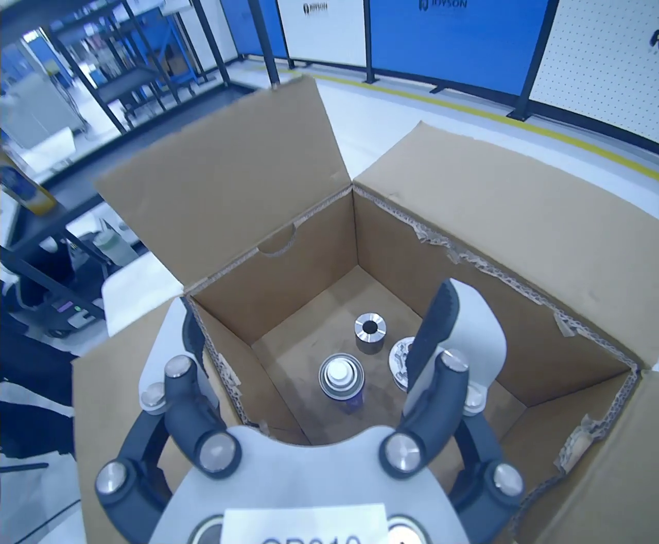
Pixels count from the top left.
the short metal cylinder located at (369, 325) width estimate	36 mm
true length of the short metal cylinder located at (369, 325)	54 mm
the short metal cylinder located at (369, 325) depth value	308 mm
